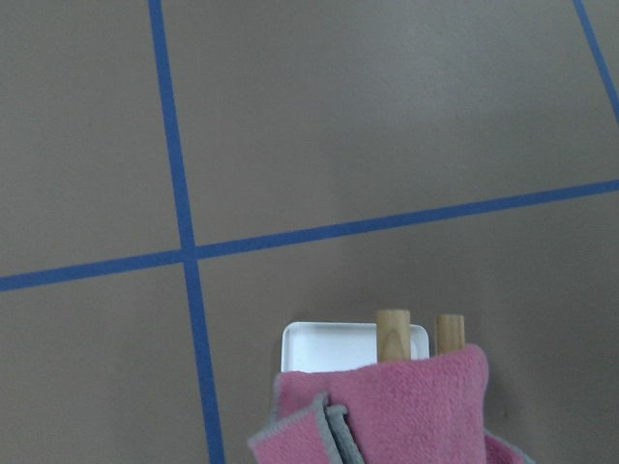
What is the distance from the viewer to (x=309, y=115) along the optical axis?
0.370 meters

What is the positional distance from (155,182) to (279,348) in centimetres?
15.3

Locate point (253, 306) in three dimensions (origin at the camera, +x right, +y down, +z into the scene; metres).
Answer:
(-0.040, 0.052, 0.324)

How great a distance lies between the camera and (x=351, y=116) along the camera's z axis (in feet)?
1.232

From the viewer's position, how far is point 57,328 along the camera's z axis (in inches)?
11.86

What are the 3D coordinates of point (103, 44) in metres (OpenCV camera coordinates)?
(-0.164, -0.151, 0.358)

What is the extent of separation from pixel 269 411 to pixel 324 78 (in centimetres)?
26.6

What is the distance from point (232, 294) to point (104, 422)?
116 millimetres

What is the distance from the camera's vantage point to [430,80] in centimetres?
39.6

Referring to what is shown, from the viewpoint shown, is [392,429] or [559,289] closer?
[392,429]

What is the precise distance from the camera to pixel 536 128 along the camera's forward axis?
0.401 metres

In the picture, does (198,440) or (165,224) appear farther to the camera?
(165,224)

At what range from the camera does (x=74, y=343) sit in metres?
0.300

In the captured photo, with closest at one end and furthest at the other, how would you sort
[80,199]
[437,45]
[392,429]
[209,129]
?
[392,429], [80,199], [209,129], [437,45]

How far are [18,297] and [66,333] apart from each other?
0.134ft

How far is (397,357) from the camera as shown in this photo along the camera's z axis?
0.631 ft

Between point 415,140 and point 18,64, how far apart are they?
1.044 ft

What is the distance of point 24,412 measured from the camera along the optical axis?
11.25 inches

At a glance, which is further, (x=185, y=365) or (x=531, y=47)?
(x=531, y=47)

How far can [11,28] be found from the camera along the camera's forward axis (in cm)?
35.0

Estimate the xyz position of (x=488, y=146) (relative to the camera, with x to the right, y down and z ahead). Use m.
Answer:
(0.154, -0.076, 0.389)

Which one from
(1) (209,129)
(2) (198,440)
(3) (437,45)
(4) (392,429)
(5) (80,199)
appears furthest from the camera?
(3) (437,45)

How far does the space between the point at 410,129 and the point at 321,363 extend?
206 mm
